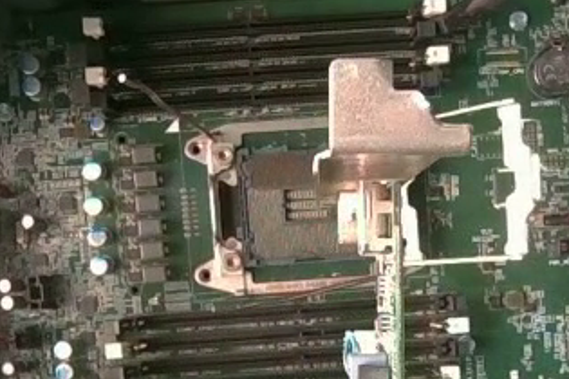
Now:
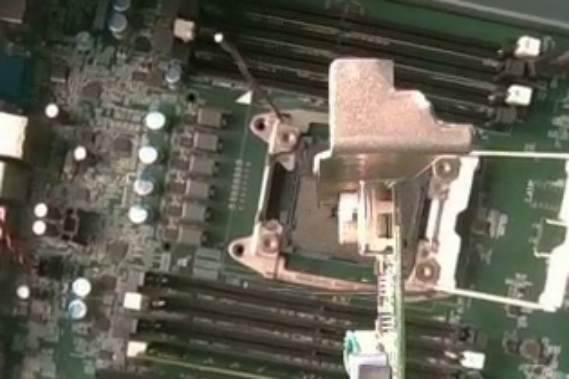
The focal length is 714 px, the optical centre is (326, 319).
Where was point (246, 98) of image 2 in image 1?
[174, 126]
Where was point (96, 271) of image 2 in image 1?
[73, 331]
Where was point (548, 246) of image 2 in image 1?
[503, 195]
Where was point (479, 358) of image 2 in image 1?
[464, 321]
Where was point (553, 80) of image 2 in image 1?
[469, 31]
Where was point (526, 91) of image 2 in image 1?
[443, 49]
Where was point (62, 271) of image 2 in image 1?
[41, 339]
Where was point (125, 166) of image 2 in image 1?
[75, 223]
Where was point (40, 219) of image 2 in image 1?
[6, 294]
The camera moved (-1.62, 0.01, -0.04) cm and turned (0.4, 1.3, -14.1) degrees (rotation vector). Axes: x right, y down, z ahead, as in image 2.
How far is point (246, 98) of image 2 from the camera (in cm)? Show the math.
In image 1: (174, 126)
Lens distortion: small
Corrected for the turn = (174, 126) rotated by (-0.4, -1.3, 14.1) degrees = (209, 97)
Parallax in x = 209 - 246 = -37 px
Pixels from centre = 209 - 326 = -117 px
Depth = (focal length × move right - pixels from centre × move ahead) / parallax = (714 × (-1.62) - (-117) × (-0.04)) / (-37) = (-1156.68 - 4.68) / (-37) = -1161.36 / (-37) = 31.4 cm
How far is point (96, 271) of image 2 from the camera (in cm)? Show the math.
In image 1: (73, 331)
Lens distortion: small
Corrected for the turn = (73, 331) rotated by (-0.4, -1.3, 14.1) degrees = (59, 272)
Parallax in x = 59 - 96 = -37 px
Pixels from centre = 59 - 326 = -267 px
Depth = (focal length × move right - pixels from centre × move ahead) / parallax = (714 × (-1.62) - (-267) × (-0.04)) / (-37) = (-1156.68 - 10.68) / (-37) = -1167.36 / (-37) = 31.6 cm
